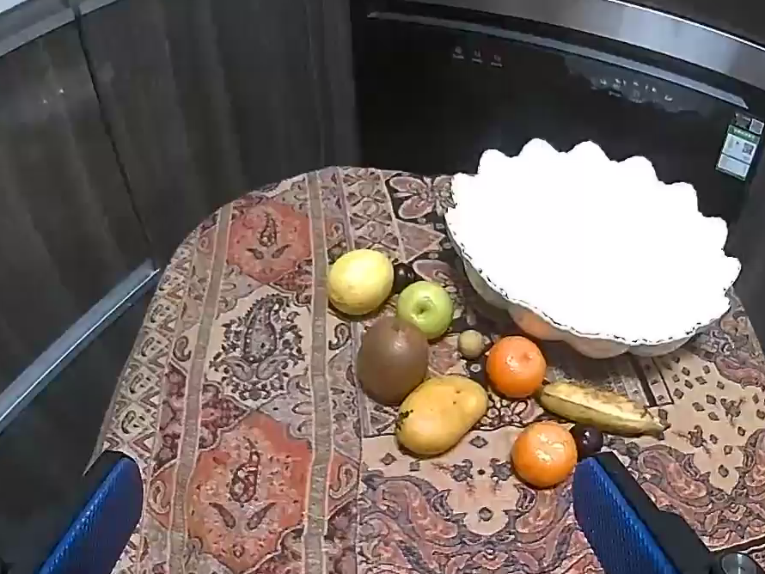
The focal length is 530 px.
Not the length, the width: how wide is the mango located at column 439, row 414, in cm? Around 4.8 cm
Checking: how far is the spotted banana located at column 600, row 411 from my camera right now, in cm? Around 35.8 cm
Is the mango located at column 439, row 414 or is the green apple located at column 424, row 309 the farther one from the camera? The green apple
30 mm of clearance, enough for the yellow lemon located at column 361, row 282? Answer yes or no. No
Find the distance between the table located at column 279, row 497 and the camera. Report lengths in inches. Around 13.8 in
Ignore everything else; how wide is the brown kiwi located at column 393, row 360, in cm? Around 5.9 cm
